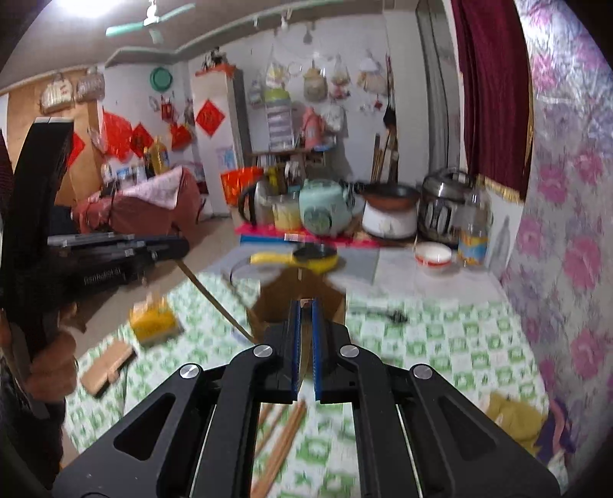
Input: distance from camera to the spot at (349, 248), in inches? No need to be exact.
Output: Close to 35 inches.
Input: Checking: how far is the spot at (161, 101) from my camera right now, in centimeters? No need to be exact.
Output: Approximately 214 centimeters.
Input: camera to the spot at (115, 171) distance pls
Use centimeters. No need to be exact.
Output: It's 177 centimeters away.
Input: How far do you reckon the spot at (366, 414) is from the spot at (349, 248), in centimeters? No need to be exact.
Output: Just about 85 centimeters.
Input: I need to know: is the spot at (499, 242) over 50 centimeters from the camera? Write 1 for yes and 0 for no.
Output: 1
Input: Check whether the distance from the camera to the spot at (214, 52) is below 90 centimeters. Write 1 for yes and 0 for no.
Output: 0
